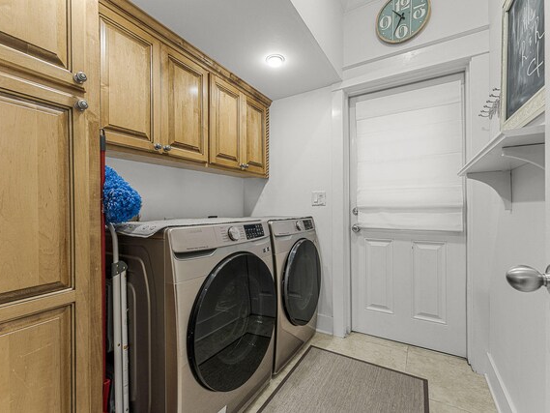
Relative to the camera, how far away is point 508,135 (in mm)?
622

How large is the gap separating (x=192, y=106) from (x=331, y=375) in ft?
6.22

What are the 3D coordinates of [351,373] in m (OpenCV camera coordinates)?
(0.48, 1.06, 1.68)

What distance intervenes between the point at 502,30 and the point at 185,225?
1823mm

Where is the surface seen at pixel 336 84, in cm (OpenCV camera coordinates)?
(50, -99, 216)

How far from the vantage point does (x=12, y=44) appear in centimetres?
69

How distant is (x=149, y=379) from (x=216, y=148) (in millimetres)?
1351

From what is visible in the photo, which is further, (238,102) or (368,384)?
(238,102)

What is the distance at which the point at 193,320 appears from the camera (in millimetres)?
1049

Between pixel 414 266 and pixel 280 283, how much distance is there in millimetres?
1105

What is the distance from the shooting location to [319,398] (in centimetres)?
147

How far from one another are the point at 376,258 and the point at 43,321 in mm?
2070

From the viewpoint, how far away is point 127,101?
1.29m

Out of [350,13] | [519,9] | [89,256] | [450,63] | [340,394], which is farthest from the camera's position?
[350,13]

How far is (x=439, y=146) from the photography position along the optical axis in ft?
6.34

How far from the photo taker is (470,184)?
1785 millimetres

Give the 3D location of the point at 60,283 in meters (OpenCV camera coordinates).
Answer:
(-0.64, 0.23, 0.78)

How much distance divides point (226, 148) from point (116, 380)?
1453 millimetres

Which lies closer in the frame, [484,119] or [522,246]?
[522,246]

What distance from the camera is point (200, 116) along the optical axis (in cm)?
171

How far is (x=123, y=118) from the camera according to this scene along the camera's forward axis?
127 centimetres

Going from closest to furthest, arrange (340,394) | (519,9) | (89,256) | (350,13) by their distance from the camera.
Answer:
(89,256)
(519,9)
(340,394)
(350,13)
